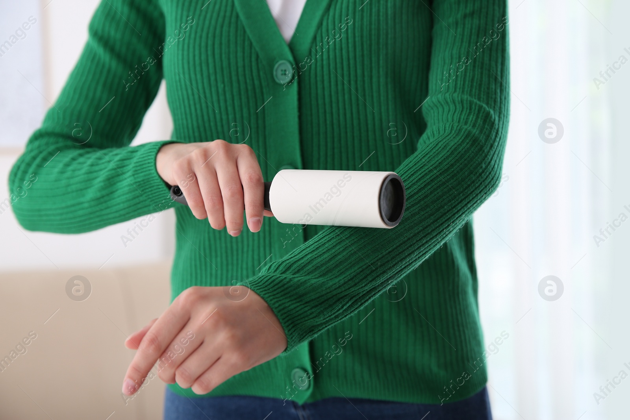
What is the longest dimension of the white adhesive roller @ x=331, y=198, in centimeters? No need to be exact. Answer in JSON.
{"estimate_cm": 18}
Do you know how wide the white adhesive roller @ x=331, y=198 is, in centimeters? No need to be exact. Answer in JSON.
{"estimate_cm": 4}
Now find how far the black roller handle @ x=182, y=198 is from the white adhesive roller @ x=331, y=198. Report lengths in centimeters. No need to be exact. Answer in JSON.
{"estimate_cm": 17}
